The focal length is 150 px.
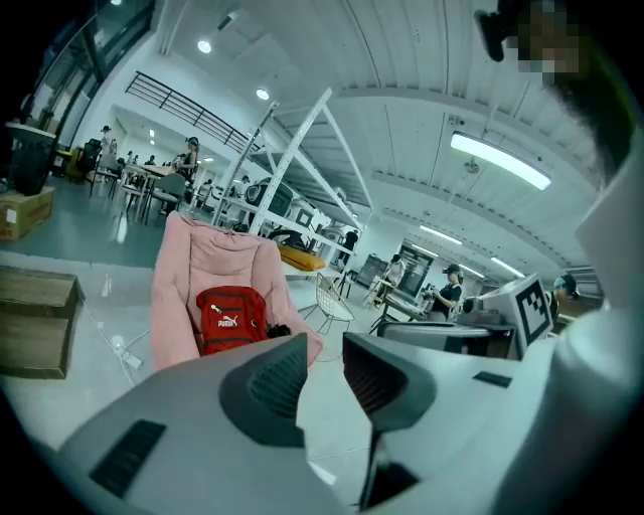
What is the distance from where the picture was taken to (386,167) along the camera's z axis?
2590mm

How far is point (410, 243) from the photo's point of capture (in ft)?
14.097

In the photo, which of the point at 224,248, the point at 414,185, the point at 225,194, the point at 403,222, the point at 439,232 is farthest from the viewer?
the point at 403,222

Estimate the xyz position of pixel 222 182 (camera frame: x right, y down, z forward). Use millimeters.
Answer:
(-3773, -2883, 4838)

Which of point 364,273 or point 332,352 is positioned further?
point 364,273

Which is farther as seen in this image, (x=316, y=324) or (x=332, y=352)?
(x=316, y=324)

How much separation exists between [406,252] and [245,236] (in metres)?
4.548

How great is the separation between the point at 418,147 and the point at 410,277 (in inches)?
141.50

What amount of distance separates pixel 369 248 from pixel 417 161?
2.739 meters

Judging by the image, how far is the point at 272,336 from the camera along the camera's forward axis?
589 mm

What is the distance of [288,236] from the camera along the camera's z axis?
2.121 meters

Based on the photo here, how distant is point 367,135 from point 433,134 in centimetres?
100.5

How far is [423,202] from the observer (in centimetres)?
304.8

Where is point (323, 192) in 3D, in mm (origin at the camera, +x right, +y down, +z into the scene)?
(14, -640, 1412)

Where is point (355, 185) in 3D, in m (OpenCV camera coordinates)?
(0.437, -0.944, 1.838)

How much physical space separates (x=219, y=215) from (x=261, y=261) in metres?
0.661

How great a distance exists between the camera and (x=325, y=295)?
1479 millimetres

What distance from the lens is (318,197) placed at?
166.6cm

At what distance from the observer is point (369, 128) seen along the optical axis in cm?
180.4

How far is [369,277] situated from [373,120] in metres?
3.745

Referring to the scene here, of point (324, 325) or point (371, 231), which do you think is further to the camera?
point (371, 231)

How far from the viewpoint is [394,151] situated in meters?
2.052

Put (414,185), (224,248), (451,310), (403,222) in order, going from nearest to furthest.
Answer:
(224,248)
(451,310)
(414,185)
(403,222)
